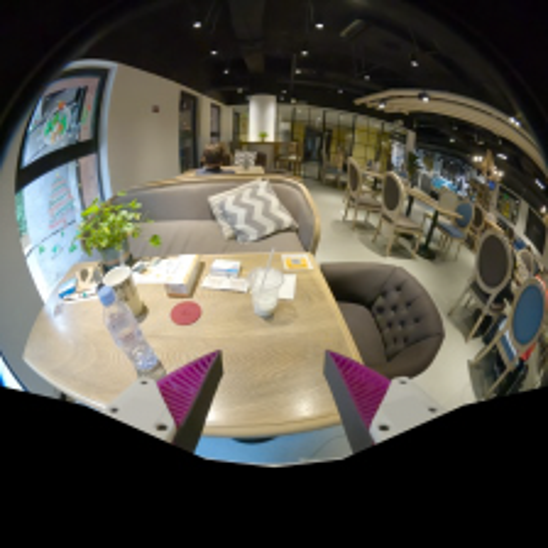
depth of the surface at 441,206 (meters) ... 2.01
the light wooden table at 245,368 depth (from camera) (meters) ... 0.42
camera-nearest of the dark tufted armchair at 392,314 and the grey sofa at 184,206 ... dark tufted armchair
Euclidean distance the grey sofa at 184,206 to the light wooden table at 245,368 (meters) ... 1.45
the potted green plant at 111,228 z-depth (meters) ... 0.57
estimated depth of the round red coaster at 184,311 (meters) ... 0.54
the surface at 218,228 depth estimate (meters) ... 1.47
